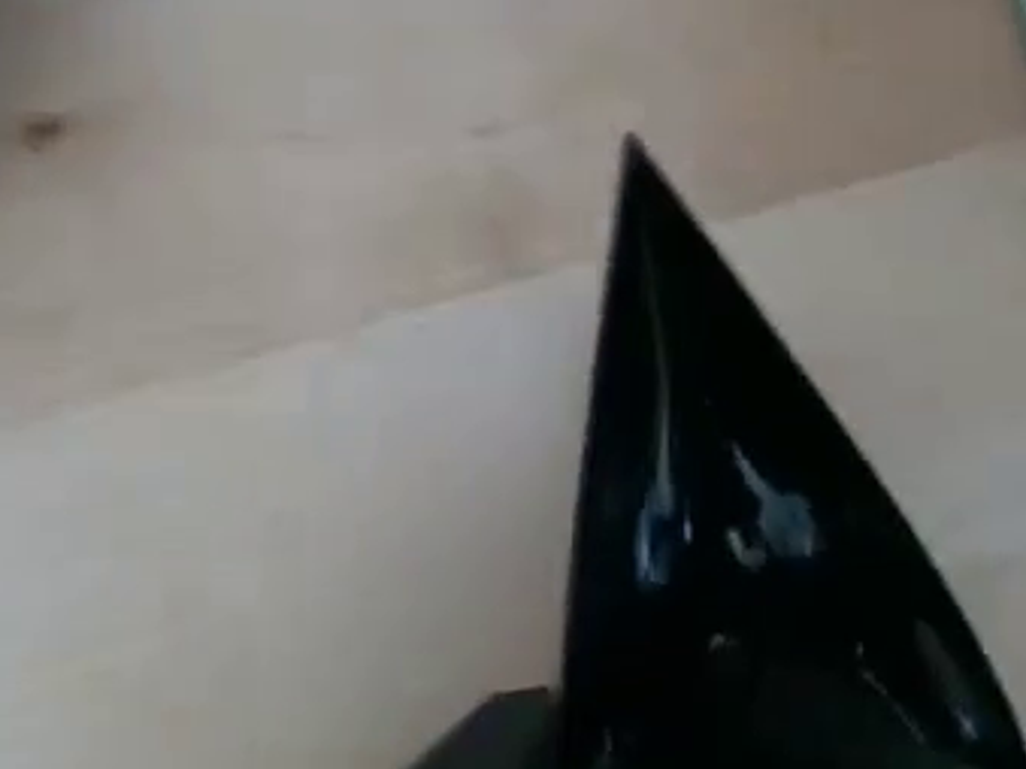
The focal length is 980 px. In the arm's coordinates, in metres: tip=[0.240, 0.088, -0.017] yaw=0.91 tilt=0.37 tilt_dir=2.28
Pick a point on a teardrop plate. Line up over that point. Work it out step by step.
Teardrop plate: pixel (746, 582)
Going straight down, the gripper lands at: (646, 701)
Offset right in the image ~ 0.008 m
Offset up in the image ~ 0.014 m
Image right, in the arm's axes = (cos(yaw), sin(yaw)) = (cos(0.91), sin(0.91)) = (0.614, 0.790)
Image up, in the arm's axes = (-sin(yaw), cos(yaw)) = (-0.790, 0.614)
Move = offset right * image right + offset up * image up = 0.008 * (0.614, 0.790) + 0.014 * (-0.790, 0.614) = (-0.006, 0.015) m
Target = tip + move = (0.240, 0.088) + (-0.006, 0.015) = (0.234, 0.103) m
Distance to move = sqrt((-0.006)**2 + 0.015**2) = 0.016 m
Lined up before the move (within 0.02 m)? 0.016 < 0.02, so yes
